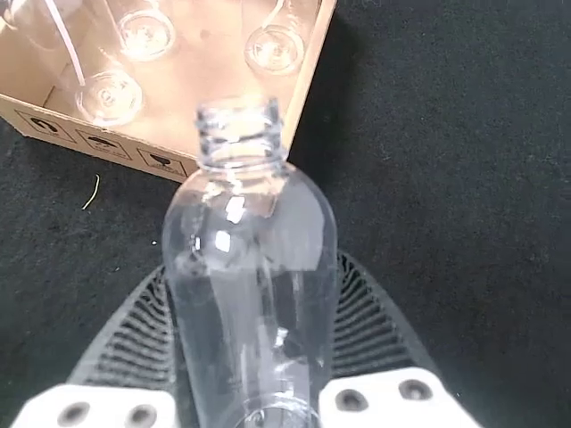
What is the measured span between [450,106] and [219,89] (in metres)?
0.15

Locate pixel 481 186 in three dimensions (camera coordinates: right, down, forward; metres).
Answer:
(0.121, -0.013, 0.246)

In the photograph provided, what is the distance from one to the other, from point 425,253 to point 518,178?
0.260ft

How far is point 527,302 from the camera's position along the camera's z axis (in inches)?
8.92

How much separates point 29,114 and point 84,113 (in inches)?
1.55

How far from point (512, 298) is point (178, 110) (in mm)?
220

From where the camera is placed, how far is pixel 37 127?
21.5cm

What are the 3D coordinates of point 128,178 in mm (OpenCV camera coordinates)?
(-87, -17, 233)

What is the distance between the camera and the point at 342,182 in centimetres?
24.1

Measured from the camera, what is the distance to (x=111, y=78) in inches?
9.71

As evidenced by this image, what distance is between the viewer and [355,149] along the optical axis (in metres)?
0.25

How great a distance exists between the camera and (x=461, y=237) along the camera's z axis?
23.5cm

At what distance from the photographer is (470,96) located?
26.4 cm

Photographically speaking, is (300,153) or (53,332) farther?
(300,153)

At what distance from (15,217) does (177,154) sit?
4.21 inches

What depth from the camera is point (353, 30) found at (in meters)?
0.28

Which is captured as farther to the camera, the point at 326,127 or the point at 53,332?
the point at 326,127

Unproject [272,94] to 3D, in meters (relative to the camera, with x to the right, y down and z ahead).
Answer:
(-0.005, -0.071, 0.252)

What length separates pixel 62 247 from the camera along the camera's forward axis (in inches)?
8.67

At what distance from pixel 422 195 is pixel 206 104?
141 millimetres
